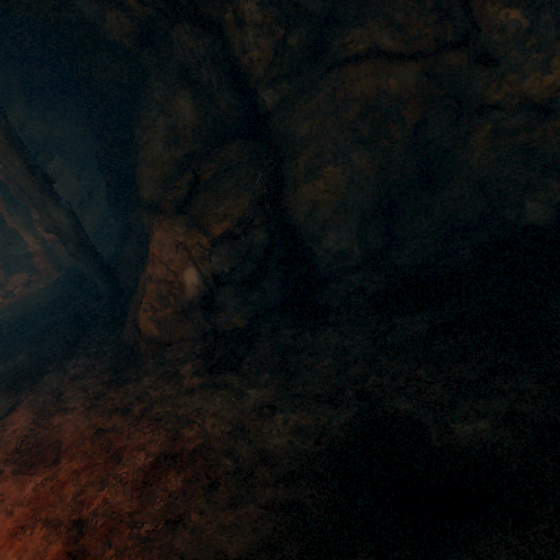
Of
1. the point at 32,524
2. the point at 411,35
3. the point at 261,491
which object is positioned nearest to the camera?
the point at 261,491

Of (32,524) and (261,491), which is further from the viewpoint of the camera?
(32,524)

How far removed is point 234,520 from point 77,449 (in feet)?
6.61

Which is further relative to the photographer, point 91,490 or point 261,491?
point 91,490

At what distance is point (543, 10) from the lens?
158 inches

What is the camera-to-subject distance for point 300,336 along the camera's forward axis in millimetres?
4227

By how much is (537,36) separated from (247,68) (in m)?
2.46

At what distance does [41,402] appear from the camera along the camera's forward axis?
5.37 m

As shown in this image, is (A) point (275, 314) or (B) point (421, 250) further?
(A) point (275, 314)

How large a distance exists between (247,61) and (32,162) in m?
3.07

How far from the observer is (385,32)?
476 centimetres

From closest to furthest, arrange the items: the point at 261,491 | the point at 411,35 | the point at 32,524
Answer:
the point at 261,491 < the point at 32,524 < the point at 411,35

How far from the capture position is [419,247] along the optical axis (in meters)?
4.57

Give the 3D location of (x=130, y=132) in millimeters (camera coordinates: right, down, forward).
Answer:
(-2160, -2088, 7236)

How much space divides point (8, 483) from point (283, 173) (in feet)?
12.5

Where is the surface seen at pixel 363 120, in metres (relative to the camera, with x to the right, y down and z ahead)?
(0.75, -1.46, 4.86)

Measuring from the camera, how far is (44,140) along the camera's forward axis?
9753mm

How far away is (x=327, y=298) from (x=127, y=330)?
2.34 meters

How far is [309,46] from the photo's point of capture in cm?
496

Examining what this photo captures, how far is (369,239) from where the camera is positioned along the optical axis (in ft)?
15.8

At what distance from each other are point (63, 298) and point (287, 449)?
20.8ft

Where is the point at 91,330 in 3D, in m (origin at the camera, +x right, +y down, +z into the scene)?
(-2.56, 0.69, 6.59)

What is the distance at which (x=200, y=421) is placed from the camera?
3731mm
